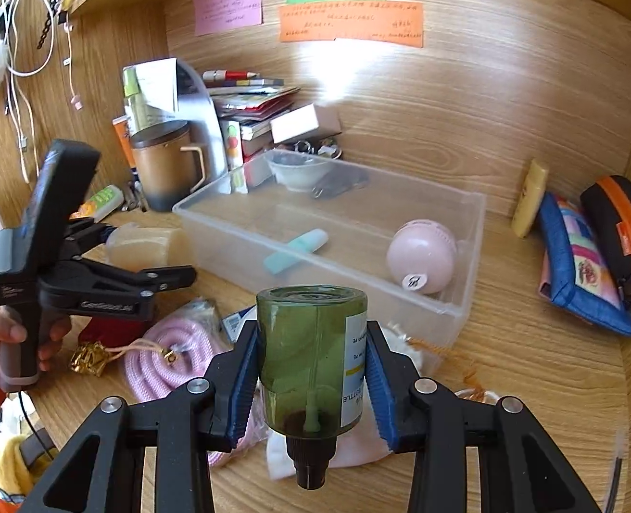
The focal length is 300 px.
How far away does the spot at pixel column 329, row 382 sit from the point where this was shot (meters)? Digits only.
0.089

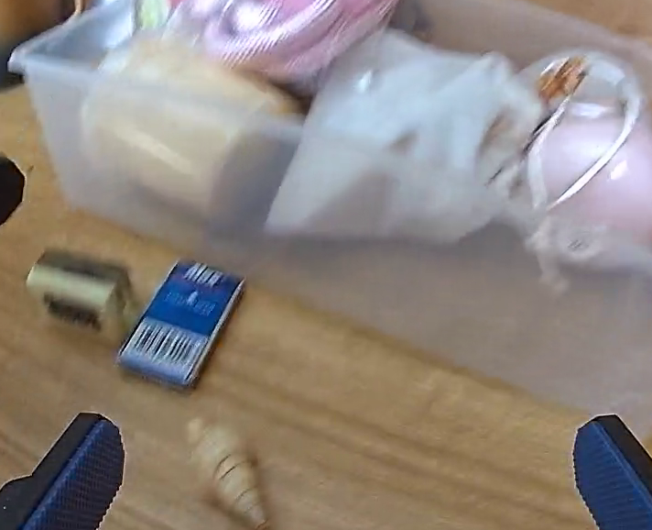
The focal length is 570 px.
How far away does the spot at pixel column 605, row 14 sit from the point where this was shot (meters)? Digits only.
0.320

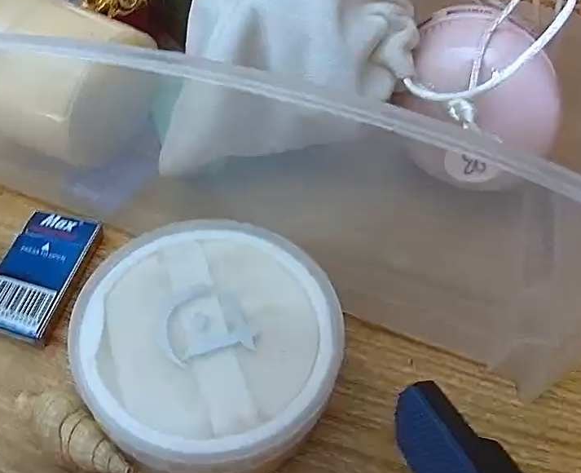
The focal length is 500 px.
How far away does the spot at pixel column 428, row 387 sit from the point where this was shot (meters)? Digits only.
0.106

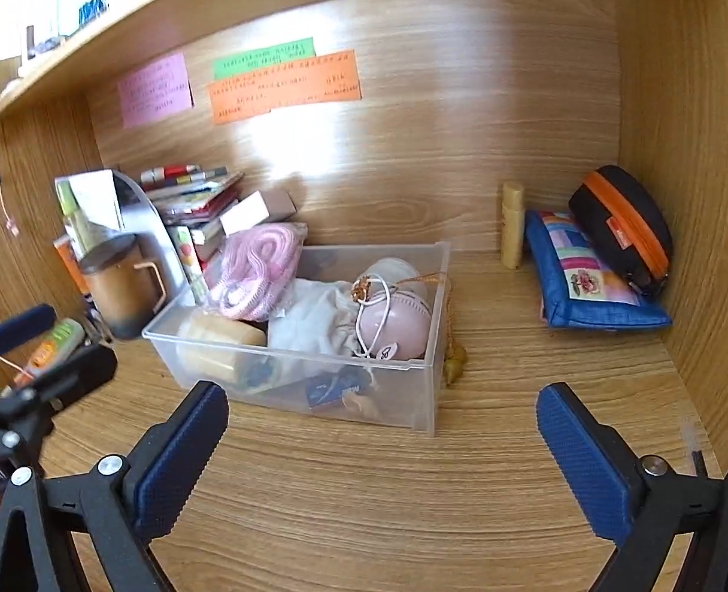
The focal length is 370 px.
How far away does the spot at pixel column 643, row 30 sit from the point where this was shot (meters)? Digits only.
0.212

